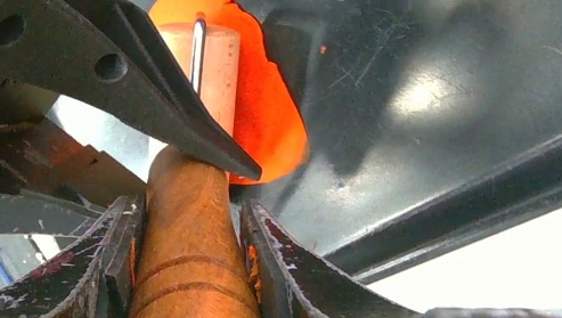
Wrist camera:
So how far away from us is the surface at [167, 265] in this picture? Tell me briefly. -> It's 0.102 m away.
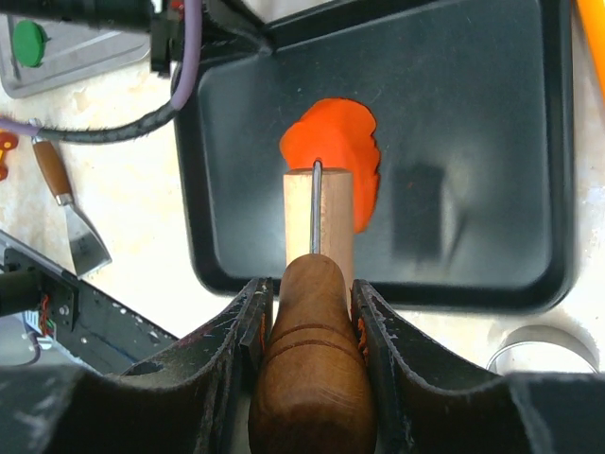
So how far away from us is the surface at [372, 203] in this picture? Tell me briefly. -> It's 0.337 m away.
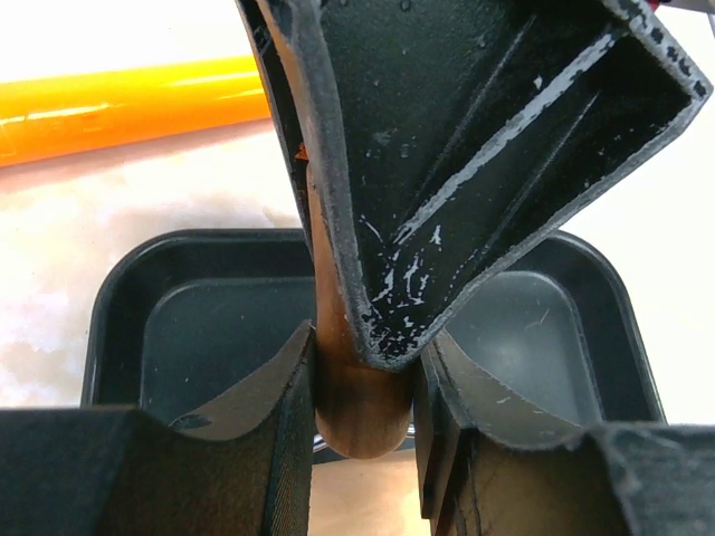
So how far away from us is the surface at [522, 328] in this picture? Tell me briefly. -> It's 0.242 m away.
